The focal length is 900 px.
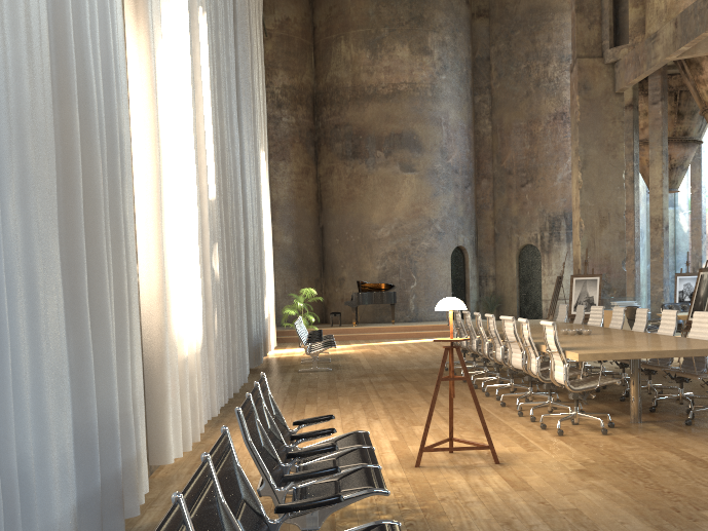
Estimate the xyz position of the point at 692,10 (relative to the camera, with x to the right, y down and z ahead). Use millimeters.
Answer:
(6148, -4614, 16604)

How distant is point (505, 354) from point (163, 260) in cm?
592

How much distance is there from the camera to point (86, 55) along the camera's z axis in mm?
4840

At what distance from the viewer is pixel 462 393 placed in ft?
37.2

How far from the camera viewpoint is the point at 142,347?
6867mm

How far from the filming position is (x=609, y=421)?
8.18 metres

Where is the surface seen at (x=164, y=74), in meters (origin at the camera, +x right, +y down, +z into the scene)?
(-1.46, -1.46, 7.33)

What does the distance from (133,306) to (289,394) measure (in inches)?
257

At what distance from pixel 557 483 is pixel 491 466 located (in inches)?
29.5

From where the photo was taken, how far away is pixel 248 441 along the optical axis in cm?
416

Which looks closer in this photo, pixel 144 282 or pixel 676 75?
pixel 144 282

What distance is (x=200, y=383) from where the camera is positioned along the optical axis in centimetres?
835

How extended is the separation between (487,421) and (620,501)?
3.54 meters

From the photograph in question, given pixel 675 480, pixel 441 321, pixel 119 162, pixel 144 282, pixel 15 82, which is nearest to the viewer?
pixel 15 82

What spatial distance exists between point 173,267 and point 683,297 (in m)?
19.1

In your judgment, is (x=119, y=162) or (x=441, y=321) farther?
(x=441, y=321)

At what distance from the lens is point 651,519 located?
4938mm

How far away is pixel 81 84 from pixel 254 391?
5.97ft

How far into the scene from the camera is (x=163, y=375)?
688cm

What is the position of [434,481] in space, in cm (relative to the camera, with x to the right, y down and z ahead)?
(56, 152, 622)

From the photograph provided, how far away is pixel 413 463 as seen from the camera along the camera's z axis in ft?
22.6

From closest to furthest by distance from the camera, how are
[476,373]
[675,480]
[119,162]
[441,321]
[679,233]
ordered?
[119,162] < [675,480] < [476,373] < [441,321] < [679,233]

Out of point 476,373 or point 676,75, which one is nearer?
point 476,373
